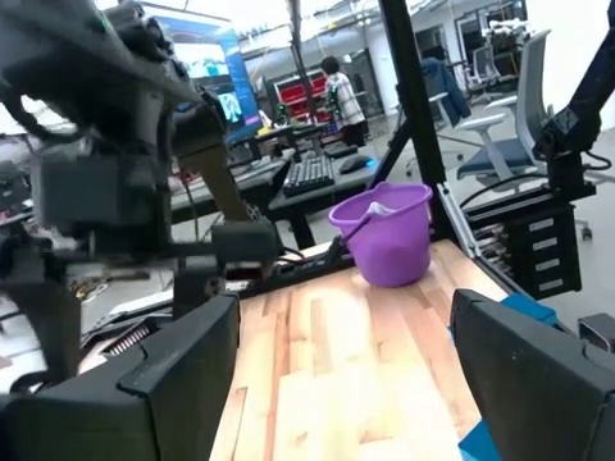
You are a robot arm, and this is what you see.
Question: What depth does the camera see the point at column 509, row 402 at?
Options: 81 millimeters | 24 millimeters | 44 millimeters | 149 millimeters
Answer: 81 millimeters

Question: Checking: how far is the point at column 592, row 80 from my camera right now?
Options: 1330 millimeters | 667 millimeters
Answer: 667 millimeters

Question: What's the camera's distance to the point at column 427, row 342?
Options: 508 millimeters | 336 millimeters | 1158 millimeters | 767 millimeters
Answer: 508 millimeters

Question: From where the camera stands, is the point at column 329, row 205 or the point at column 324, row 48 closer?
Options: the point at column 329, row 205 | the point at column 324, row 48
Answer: the point at column 329, row 205

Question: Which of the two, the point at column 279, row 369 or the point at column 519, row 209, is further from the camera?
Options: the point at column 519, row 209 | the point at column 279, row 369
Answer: the point at column 519, row 209

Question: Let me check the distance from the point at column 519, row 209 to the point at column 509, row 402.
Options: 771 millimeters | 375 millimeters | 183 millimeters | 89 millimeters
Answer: 771 millimeters

